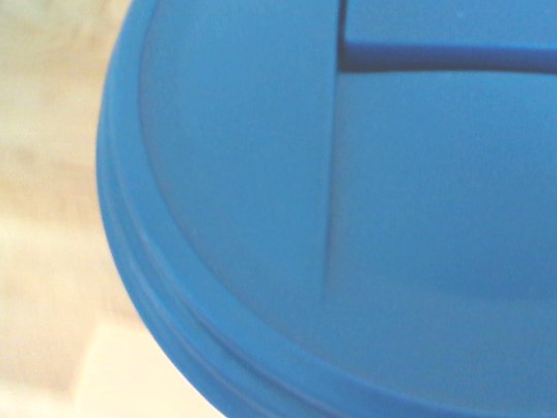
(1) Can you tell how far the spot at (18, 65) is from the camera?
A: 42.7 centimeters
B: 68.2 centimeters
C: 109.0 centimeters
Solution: A
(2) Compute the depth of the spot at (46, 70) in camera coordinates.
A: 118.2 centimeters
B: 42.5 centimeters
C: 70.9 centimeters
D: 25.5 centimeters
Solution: B
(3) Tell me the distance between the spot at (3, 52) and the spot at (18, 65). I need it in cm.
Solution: 1.5 centimeters
